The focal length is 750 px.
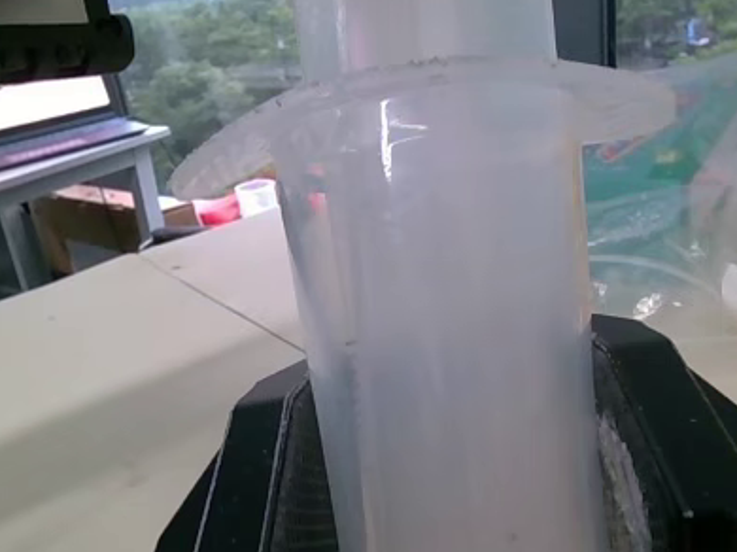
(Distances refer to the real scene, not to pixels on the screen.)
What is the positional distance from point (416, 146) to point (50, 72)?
0.285ft

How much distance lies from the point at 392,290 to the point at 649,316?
1.000 feet

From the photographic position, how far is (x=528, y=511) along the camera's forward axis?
3.00 inches

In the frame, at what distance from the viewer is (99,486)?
278 mm

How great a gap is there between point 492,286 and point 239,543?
0.03 m

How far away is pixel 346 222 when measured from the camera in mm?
76

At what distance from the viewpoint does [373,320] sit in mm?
76

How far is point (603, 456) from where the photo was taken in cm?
7.9

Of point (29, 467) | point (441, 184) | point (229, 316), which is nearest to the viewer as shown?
point (441, 184)

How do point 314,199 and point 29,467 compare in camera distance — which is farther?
point 29,467

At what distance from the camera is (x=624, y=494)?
0.07 metres

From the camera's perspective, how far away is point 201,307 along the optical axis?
432 mm

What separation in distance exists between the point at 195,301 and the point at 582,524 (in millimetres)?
381

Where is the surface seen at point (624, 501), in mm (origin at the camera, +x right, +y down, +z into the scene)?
(25, 22, 71)

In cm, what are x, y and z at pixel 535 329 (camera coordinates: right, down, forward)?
(1.7, 0.6, 7.6)

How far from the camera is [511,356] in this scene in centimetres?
7.5

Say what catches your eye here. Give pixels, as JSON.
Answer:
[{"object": "clear syringe", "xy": [448, 413]}]

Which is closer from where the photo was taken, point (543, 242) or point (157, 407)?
point (543, 242)
